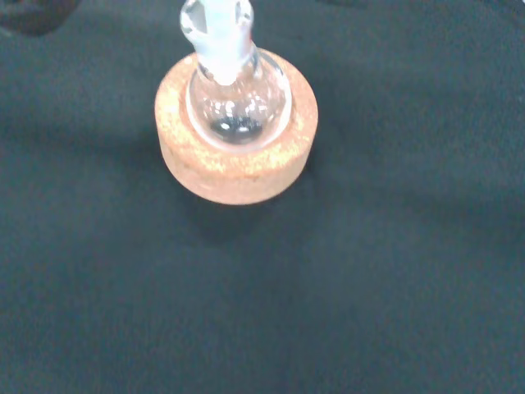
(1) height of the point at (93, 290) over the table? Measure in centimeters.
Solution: It's 0.0 centimeters up.
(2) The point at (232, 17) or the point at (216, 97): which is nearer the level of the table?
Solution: It's the point at (216, 97).
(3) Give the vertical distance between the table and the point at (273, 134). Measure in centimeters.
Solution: It's 3.1 centimeters up.
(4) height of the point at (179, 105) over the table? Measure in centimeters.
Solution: Its height is 3.1 centimeters.
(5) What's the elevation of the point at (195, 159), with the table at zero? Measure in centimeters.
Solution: Its height is 2.9 centimeters.
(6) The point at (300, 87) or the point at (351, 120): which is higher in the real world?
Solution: It's the point at (300, 87).
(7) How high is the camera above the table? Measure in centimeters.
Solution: It's 21.6 centimeters up.
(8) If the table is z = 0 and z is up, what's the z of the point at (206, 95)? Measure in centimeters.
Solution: It's 4.3 centimeters up.
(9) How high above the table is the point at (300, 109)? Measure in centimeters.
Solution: Its height is 3.0 centimeters.
